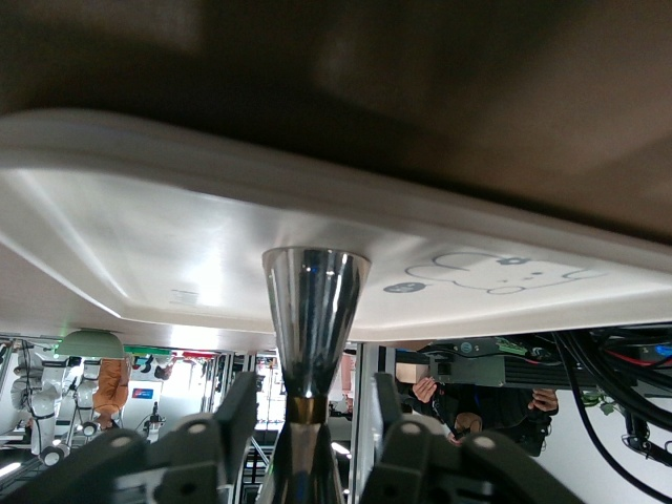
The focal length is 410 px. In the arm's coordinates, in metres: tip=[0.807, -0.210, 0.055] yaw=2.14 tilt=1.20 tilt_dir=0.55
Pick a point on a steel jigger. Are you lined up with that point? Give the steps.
Steel jigger: pixel (316, 284)
Spot straight below the gripper: (321, 275)
Offset right in the picture: about 0.001 m
Offset up in the picture: about 0.039 m (measured parallel to the ground, though from here the point appears below the landing spot)
Picture right, in the arm's axes = (cos(yaw), sin(yaw)) = (cos(2.14), sin(2.14)) = (-0.539, 0.842)
Picture up, in the arm's axes = (-sin(yaw), cos(yaw)) = (-0.842, -0.539)
Move = offset right * picture right + offset up * picture up = 0.001 * (-0.539, 0.842) + 0.039 * (-0.842, -0.539) = (-0.033, -0.020) m
Goal = tip + move = (0.807, -0.210) + (-0.033, -0.020) = (0.774, -0.230) m
Length of the move = sqrt((-0.033)^2 + (-0.020)^2) = 0.039 m
Lined up (within 0.02 m)? 0.039 >= 0.02, so no
